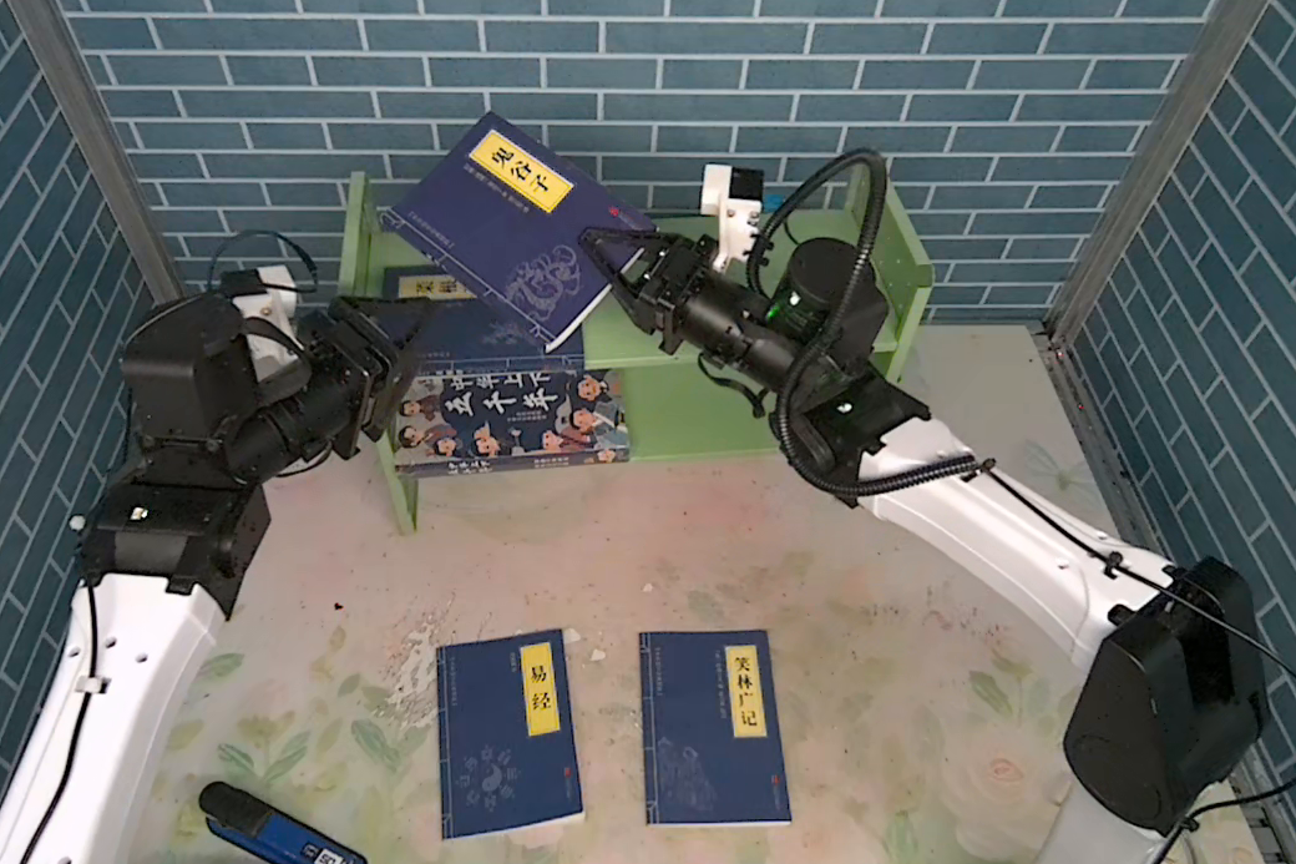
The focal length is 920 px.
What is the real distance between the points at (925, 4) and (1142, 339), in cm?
49.8
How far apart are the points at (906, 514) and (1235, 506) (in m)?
0.594
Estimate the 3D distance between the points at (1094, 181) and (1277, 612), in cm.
53.1
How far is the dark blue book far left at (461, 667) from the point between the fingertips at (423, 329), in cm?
39.5
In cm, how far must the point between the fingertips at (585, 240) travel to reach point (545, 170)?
7.4
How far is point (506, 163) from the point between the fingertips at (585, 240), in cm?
10.1
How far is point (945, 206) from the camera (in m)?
1.140
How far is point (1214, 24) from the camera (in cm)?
94.4
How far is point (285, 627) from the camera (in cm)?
96.5
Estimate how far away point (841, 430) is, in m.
0.611
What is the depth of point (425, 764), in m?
0.870
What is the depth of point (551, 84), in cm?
101.6
